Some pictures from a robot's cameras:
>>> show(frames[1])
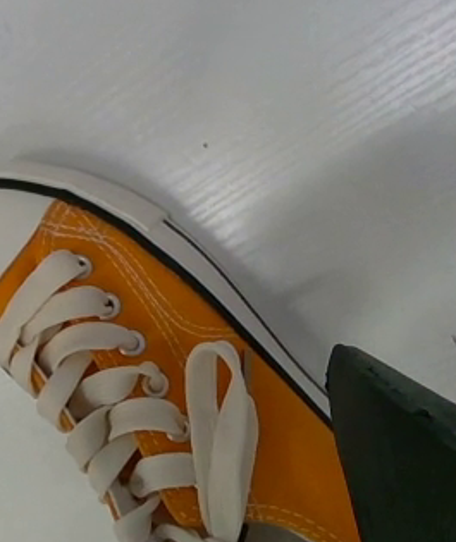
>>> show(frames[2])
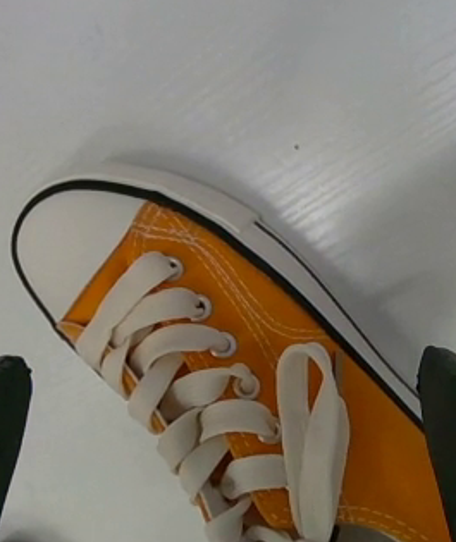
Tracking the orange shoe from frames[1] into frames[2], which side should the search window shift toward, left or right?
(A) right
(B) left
(A) right
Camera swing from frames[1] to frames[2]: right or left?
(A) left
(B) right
(A) left
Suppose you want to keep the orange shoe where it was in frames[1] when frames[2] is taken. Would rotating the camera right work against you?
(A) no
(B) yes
(A) no
